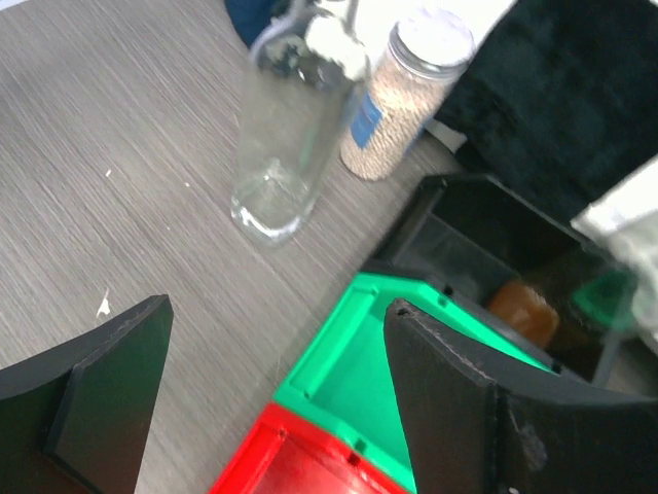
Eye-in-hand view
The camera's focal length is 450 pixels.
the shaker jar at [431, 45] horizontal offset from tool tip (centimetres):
right by 10
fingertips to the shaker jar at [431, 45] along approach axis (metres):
0.22
